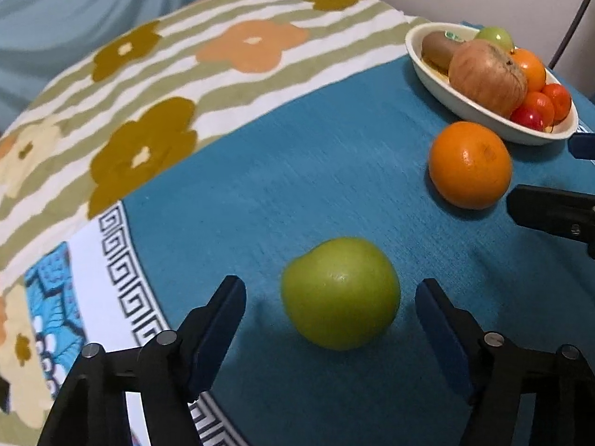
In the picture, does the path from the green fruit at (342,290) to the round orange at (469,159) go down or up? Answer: Up.
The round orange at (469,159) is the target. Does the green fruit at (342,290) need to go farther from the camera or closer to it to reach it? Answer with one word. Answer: Farther.
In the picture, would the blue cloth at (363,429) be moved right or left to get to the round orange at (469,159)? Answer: Right.
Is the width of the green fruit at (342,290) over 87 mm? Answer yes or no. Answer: No.
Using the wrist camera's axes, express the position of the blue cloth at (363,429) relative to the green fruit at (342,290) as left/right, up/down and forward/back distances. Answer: 12 mm to the right, 81 mm down, 8 mm forward.
